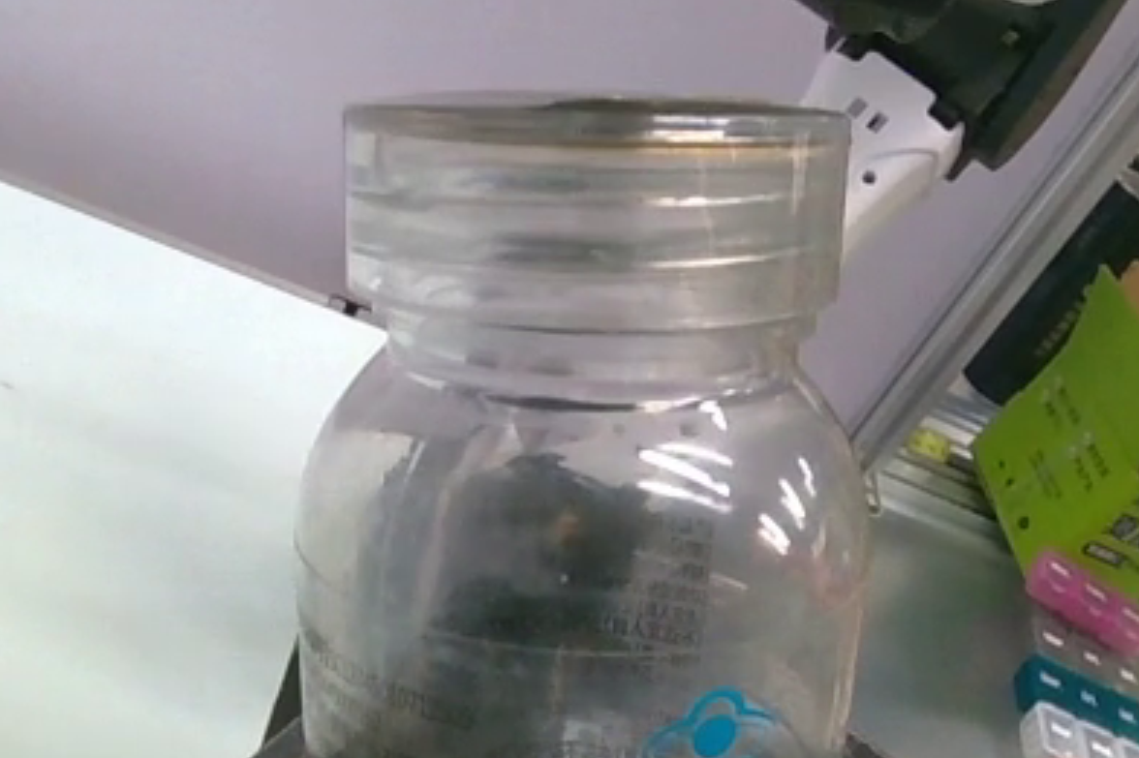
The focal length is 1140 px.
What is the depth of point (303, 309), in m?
0.70
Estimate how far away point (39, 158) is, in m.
0.72
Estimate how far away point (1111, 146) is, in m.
0.69
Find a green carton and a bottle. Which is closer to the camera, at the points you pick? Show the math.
Green carton: at (1111, 466), depth ≈ 76.3 cm
Bottle: at (582, 541), depth ≈ 9.0 cm
Depths: 9.0 < 76.3
Closer: bottle
